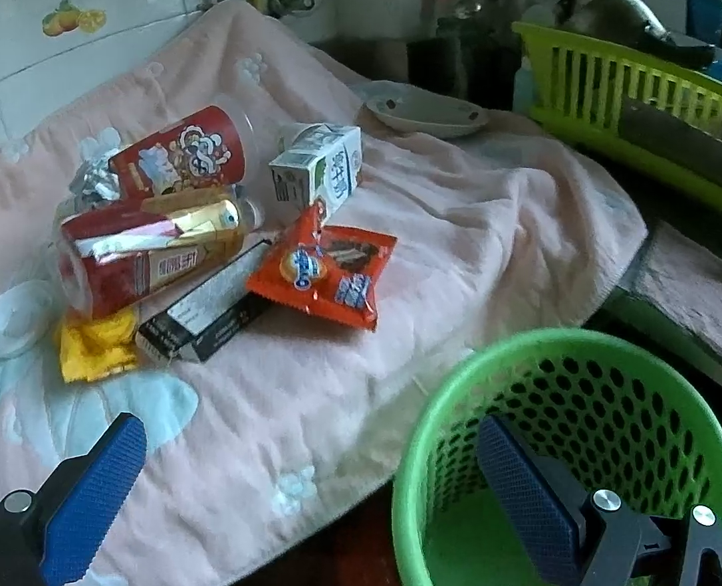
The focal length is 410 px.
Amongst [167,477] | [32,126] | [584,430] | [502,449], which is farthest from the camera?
[32,126]

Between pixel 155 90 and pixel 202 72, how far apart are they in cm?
7.5

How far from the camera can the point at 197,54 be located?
497mm

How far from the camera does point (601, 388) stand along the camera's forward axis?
1.017 feet

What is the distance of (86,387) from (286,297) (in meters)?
0.158

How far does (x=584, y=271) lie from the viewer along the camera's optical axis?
1.020ft

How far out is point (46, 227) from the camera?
0.428 m

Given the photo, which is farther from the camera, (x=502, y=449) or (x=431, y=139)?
(x=431, y=139)

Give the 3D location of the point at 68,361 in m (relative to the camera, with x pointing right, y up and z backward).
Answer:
(-0.183, -0.043, -0.208)

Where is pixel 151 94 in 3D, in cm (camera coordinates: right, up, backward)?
(-29.8, 29.7, -49.3)

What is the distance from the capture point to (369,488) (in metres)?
0.284

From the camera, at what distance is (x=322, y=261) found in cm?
27.2

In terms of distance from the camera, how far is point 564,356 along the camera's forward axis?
0.309 m

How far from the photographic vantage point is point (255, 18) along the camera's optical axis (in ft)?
1.647

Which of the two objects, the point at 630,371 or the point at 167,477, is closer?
the point at 167,477

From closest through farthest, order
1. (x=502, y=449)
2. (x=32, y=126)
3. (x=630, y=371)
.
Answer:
(x=502, y=449), (x=630, y=371), (x=32, y=126)

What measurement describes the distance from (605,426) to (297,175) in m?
0.358

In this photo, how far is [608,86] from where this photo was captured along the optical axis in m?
0.380

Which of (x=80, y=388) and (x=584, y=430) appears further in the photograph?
(x=584, y=430)

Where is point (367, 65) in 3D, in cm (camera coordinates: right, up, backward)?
(2.6, 44.9, -72.1)

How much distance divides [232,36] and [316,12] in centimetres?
24.0

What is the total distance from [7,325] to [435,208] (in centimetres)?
42.5

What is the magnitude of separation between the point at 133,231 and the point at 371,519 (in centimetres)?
39.3
